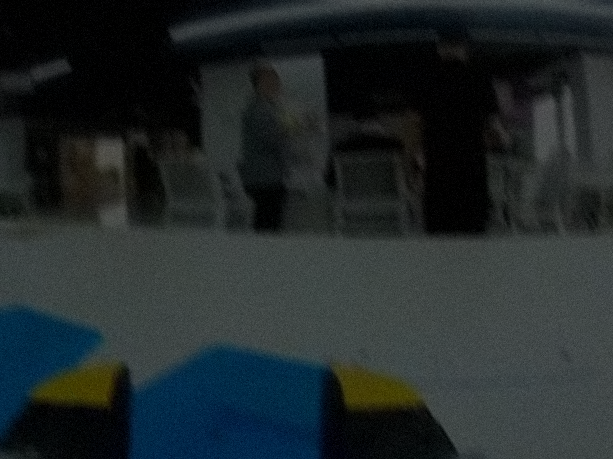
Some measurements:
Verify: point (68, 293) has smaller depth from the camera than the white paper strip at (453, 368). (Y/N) N
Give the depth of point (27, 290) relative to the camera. 46.1 cm
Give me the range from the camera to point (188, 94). 409.7 cm
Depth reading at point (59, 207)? 380.6 cm
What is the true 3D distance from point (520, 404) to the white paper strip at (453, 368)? 7.9 cm
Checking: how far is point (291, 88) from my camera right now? 387.5 cm
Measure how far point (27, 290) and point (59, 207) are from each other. 415.2 cm
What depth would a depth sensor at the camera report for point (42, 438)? 5.8 cm
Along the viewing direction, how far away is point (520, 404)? 24.1 cm
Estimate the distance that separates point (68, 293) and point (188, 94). 411.8 cm
